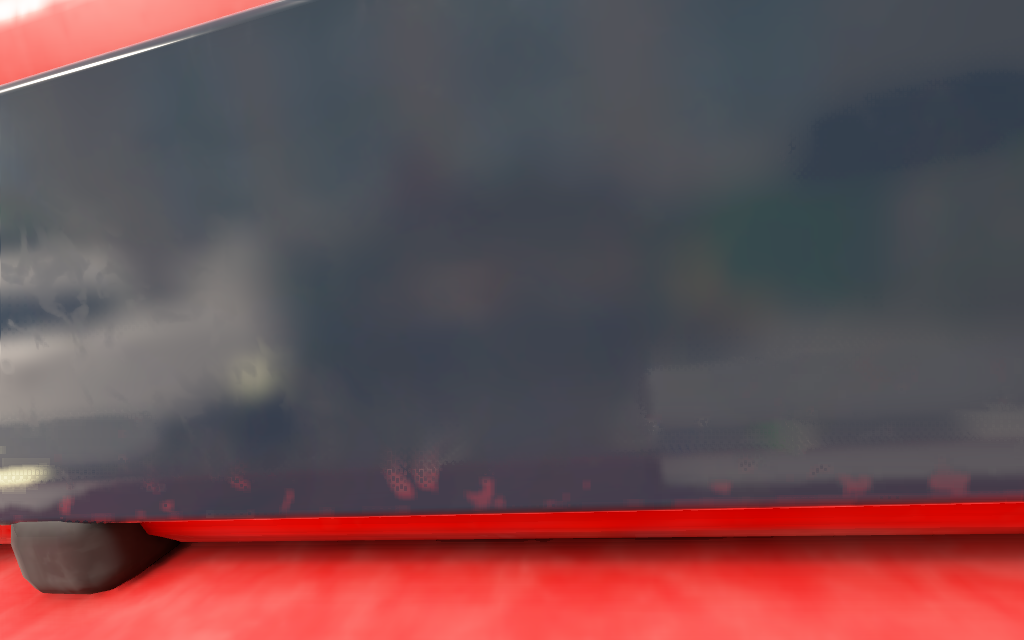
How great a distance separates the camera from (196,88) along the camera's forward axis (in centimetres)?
25.1

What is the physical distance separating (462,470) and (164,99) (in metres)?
0.276

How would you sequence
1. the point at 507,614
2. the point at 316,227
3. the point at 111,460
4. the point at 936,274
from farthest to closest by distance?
the point at 111,460 > the point at 507,614 > the point at 316,227 > the point at 936,274

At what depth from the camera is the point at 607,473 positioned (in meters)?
0.249

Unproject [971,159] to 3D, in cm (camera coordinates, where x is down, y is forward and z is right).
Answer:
(-6.9, 19.1, 19.7)

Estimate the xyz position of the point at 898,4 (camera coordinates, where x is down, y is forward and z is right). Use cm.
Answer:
(-13.1, 18.5, 16.1)

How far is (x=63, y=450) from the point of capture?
1.064 ft

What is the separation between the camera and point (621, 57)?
8.19 inches

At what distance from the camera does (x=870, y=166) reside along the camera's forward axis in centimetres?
19.8

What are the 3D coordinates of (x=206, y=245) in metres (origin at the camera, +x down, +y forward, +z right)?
(-0.045, 0.269, -0.185)

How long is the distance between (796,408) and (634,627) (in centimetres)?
15.2

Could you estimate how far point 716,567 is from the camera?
0.937 feet

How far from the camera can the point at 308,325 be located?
266 millimetres

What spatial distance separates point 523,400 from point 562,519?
103 mm

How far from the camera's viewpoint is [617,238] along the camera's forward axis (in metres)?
0.224

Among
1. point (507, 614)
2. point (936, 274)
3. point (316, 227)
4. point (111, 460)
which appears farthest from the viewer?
point (111, 460)

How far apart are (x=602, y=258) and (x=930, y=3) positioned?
0.546 feet

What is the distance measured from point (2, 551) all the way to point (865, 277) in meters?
0.754

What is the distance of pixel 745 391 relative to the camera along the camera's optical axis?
0.743ft

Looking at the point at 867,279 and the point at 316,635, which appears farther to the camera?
the point at 316,635

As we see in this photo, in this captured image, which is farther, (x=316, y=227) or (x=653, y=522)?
(x=653, y=522)

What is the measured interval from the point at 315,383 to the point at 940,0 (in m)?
0.354

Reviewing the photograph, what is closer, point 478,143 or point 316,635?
point 478,143
